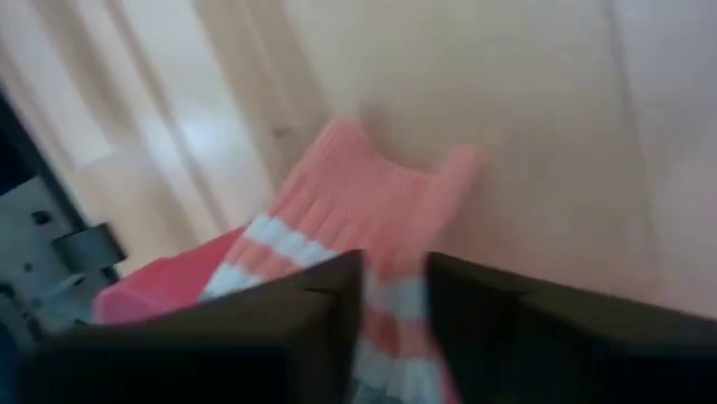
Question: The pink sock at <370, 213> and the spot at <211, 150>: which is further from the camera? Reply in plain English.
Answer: Of the pink sock at <370, 213> and the spot at <211, 150>, the one sitting further away is the spot at <211, 150>.

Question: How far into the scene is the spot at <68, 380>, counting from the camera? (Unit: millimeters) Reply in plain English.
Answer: The spot at <68, 380> lies at roughly 37 millimeters from the camera.

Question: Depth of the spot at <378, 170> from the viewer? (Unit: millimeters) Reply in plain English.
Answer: The spot at <378, 170> appears at a camera distance of 135 millimeters.

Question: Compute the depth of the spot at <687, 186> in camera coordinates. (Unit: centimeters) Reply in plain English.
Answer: From the viewpoint of this photo, the spot at <687, 186> is 10.9 centimeters away.

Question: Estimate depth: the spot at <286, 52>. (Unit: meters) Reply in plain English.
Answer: The camera sees the spot at <286, 52> at a depth of 0.137 meters.

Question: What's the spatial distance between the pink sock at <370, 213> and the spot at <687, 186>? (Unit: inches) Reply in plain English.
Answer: The segment joining the pink sock at <370, 213> and the spot at <687, 186> has a length of 3.8 inches.

